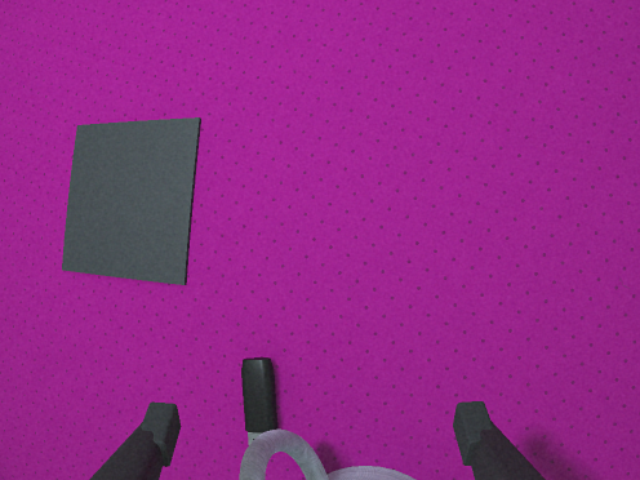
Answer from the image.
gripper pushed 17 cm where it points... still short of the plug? No.
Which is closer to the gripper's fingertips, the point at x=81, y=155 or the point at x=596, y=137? point at x=596, y=137
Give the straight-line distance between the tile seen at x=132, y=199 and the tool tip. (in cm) 19.5
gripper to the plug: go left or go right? left
